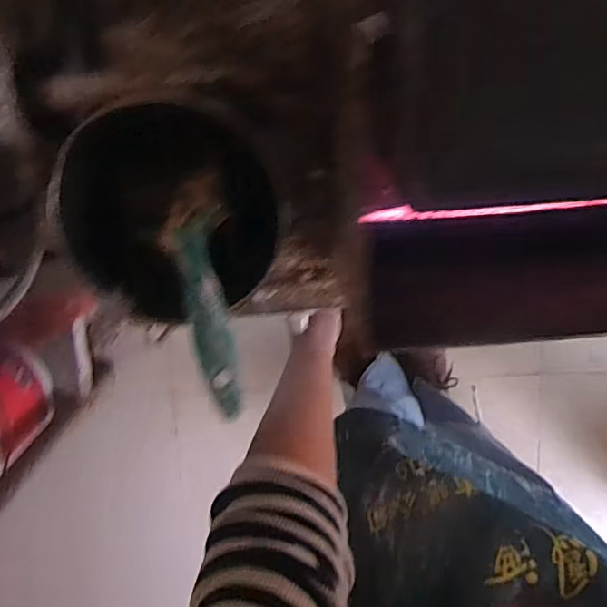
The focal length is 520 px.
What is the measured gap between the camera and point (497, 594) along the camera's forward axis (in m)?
0.513

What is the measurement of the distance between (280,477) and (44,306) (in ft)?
2.118

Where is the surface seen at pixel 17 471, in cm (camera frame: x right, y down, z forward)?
(-40.9, 23.6, 75.5)

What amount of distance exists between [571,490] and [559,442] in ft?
0.371

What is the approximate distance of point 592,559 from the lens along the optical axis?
51.6 cm

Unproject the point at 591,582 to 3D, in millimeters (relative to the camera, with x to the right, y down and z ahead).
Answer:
(262, 253, 513)

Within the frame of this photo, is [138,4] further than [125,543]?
No

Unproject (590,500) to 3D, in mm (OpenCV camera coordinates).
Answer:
(631, 429, 1222)

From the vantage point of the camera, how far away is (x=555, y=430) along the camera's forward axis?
1.192 m

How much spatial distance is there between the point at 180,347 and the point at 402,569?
724 millimetres

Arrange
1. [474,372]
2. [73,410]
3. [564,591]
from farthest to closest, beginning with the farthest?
1. [474,372]
2. [73,410]
3. [564,591]

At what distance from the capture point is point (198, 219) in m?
0.335

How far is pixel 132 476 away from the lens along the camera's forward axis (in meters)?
1.156

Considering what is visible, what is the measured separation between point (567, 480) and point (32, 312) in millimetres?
1152

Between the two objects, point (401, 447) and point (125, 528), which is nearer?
point (401, 447)

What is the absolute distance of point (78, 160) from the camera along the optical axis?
0.987 feet

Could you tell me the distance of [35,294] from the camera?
0.855m

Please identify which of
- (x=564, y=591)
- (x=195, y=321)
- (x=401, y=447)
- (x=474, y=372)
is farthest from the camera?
(x=474, y=372)

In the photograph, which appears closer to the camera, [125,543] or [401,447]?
[401,447]

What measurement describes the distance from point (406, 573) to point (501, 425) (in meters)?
0.690

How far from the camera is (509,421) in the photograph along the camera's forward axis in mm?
1165

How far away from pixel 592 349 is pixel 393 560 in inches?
31.87

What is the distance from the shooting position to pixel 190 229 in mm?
333
